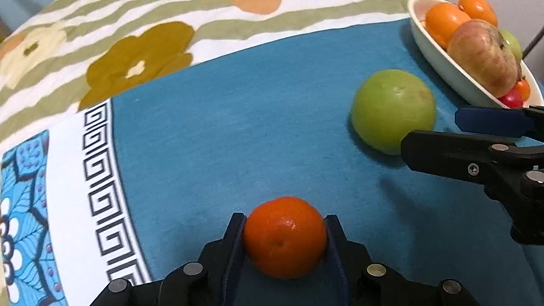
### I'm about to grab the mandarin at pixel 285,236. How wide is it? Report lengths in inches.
~1.4 inches

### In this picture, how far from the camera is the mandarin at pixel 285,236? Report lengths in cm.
~9.6 centimetres

